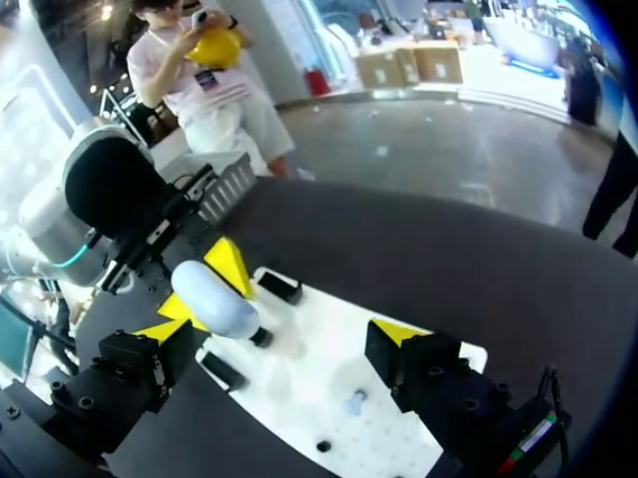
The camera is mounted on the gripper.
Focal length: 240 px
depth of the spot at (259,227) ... 382 millimeters
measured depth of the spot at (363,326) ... 224 millimeters
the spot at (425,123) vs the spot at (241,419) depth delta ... 1630 millimeters
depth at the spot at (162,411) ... 207 millimeters
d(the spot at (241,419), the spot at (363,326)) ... 167 millimeters
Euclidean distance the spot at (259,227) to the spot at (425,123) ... 2072 millimeters
